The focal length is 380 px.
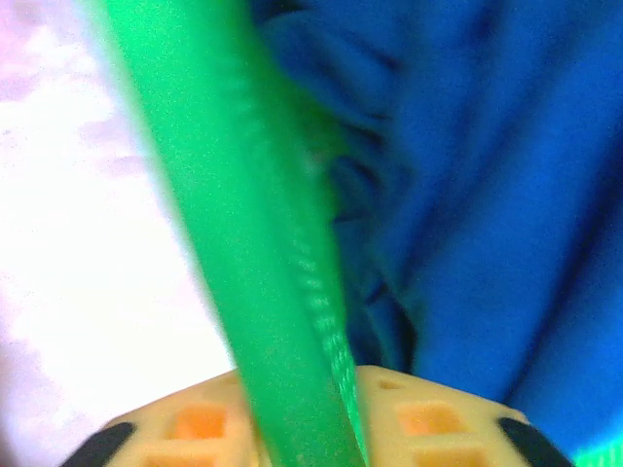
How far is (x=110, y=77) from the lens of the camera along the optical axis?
0.15 metres

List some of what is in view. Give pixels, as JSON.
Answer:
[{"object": "dark blue garment", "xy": [506, 195]}]

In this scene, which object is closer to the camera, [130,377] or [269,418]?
[269,418]

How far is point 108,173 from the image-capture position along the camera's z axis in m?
0.15

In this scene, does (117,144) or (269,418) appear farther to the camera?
(117,144)

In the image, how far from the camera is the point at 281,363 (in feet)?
0.21

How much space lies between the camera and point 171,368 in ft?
0.51

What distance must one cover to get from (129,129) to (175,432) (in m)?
0.12

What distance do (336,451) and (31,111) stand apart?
0.527ft

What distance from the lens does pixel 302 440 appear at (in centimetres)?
6.3

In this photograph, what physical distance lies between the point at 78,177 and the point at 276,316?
12.6cm

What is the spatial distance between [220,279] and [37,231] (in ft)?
0.40

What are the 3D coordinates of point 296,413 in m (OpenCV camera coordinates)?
(-0.003, 0.029, 0.063)

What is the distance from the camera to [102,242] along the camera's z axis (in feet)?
0.49

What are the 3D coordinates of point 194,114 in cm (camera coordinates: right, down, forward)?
(-1.9, -2.0, 6.1)

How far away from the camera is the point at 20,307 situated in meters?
0.14

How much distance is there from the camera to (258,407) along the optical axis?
63 mm
